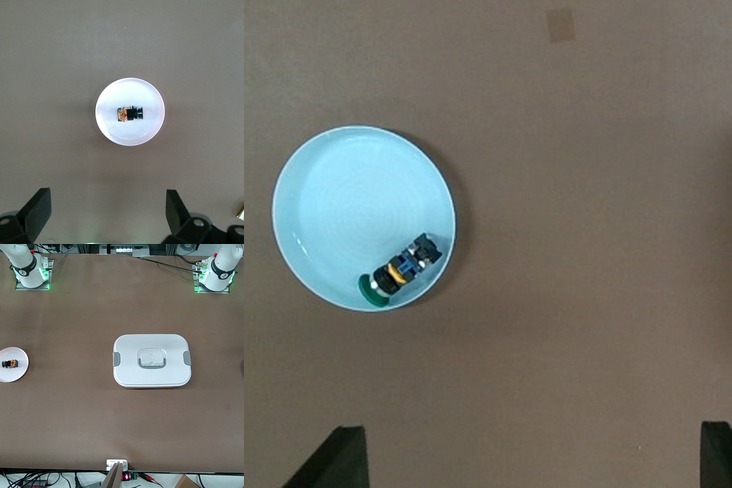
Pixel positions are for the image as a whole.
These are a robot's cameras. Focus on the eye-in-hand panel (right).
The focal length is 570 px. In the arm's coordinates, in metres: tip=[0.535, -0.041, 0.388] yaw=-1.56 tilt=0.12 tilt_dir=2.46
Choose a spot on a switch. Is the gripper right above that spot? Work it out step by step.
Switch: pixel (403, 274)
Where the gripper would land: (593, 211)
Gap right in the picture ≈ -0.180 m
Gap up in the picture ≈ -0.052 m
Picture right, in the arm's axes = (cos(yaw), sin(yaw)) = (cos(-1.56), sin(-1.56)) = (0.011, -1.000)
Picture up, in the arm's axes = (-sin(yaw), cos(yaw)) = (1.000, 0.011)
Move = gap right × picture right + gap up × picture up = -0.180 × (0.011, -1.000) + (-0.052) × (1.000, 0.011) = (-0.054, 0.179) m
New position = tip + move = (0.535, -0.041) + (-0.054, 0.179) = (0.481, 0.138) m
Length of the move = √((-0.054)² + 0.179²) = 0.187 m
Lined up (within 0.02 m)? 0.187 ≥ 0.02, so no
